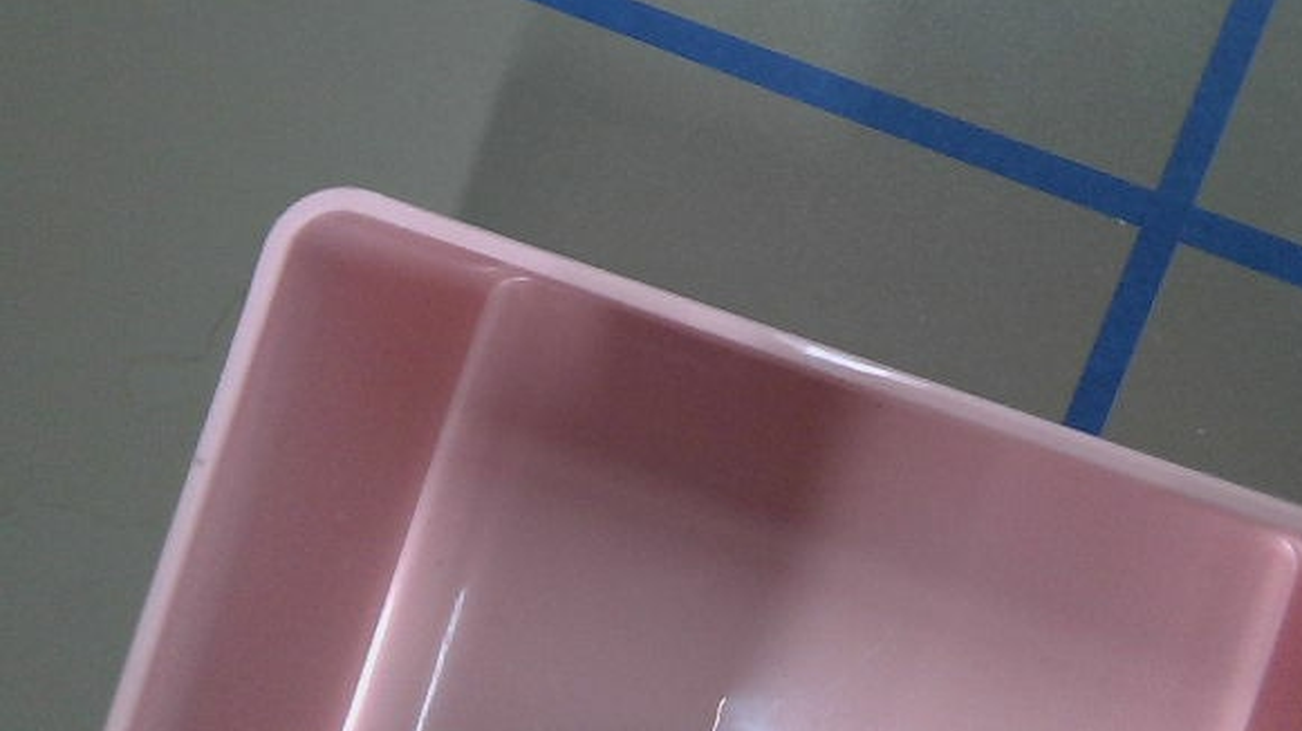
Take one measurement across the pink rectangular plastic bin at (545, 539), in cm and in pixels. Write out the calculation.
Physical size ≈ 18.8 cm
Edge pixels: (180, 505), (1289, 505)
Apparent size = 1289 - 180 = 1109 px
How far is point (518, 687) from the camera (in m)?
0.278
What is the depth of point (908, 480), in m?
0.270
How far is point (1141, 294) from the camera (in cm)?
26.9
